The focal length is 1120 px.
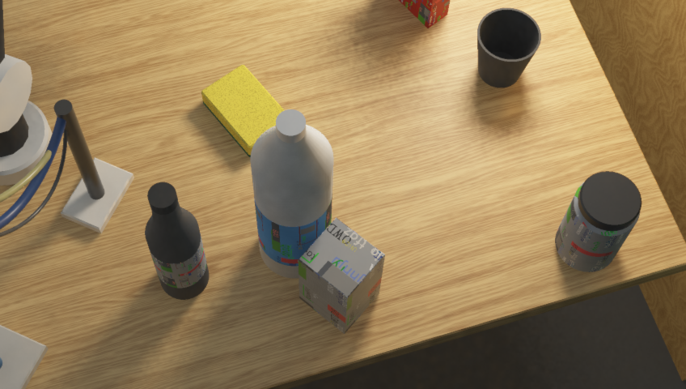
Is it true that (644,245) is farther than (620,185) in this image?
Yes

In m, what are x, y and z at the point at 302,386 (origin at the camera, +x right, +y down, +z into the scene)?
(-0.074, 0.349, 2.034)

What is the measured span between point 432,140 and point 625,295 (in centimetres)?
82.9

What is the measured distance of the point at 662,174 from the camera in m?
1.907

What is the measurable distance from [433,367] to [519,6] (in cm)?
76.8

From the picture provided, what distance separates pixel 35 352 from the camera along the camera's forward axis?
4.295 feet

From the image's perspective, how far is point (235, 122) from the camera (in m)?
1.432

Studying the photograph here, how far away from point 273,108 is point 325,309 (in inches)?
11.14

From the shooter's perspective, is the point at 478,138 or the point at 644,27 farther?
the point at 644,27

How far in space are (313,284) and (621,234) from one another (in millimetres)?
357

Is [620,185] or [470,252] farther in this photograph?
[470,252]

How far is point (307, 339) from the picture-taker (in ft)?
4.397

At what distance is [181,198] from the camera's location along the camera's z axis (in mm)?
1417

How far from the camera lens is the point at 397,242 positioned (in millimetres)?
1398

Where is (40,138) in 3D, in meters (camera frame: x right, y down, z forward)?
(-0.380, -0.070, 1.408)

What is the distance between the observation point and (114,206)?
1397 millimetres

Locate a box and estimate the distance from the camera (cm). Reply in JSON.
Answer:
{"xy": [340, 275], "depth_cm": 124.2}

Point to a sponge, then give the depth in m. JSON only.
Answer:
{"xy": [242, 106], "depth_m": 1.442}

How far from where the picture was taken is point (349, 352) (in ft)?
4.378
